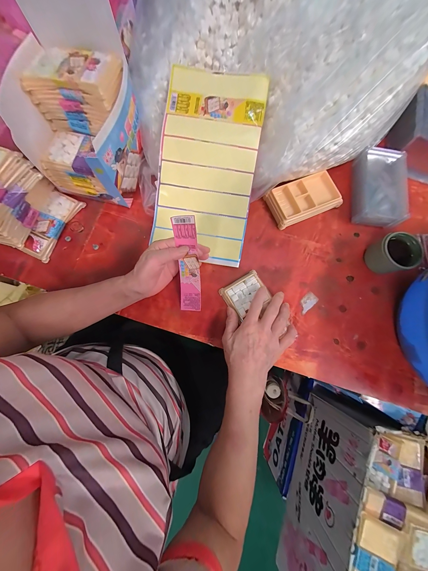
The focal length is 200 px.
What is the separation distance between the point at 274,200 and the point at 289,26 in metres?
0.257

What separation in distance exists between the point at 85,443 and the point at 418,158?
29.72 inches

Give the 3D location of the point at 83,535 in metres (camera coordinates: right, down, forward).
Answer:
(-0.103, 0.198, 0.161)

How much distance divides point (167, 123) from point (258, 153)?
0.570ft

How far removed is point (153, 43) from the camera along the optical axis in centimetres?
35.7

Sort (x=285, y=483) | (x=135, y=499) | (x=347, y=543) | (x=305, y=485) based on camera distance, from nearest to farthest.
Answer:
1. (x=135, y=499)
2. (x=347, y=543)
3. (x=305, y=485)
4. (x=285, y=483)

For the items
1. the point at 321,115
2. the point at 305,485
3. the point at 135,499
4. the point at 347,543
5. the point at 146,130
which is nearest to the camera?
the point at 135,499

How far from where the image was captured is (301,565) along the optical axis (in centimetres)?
52.4

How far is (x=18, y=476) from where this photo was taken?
153mm

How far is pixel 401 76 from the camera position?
313 millimetres

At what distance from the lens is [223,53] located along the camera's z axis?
1.243ft

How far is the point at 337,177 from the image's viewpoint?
1.436 ft

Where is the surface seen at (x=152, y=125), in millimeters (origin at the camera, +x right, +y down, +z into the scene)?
(-112, -293, 372)

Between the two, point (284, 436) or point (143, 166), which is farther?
point (284, 436)

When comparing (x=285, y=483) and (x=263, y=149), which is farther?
(x=285, y=483)

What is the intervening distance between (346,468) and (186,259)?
623mm

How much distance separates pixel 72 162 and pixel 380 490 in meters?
0.899

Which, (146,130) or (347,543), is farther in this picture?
(347,543)

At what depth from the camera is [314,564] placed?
48.9 cm

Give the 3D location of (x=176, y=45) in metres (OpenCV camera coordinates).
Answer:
(-0.068, -0.430, 0.365)

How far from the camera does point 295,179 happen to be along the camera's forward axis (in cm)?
40.2

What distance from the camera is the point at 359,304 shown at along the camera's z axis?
0.390m

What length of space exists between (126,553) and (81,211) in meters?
0.486
